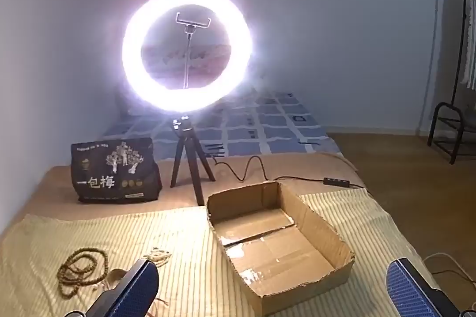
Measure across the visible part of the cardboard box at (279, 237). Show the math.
True size ≈ 17.8 cm
Edges: (230, 262), (320, 217)
Size in the image = √((320 − 230)² + (262 − 217)²) = 101 px
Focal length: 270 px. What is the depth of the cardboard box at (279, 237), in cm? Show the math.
Depth = focal length × true size ÷ size in the image = 270 × 17.8 ÷ 101 = 47.6 cm
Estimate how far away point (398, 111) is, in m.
1.973
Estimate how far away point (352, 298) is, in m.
0.389
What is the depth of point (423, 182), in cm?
139.1
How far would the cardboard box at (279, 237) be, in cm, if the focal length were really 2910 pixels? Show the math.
Depth = focal length × true size ÷ size in the image = 2910 × 17.8 ÷ 101 = 512.9 cm
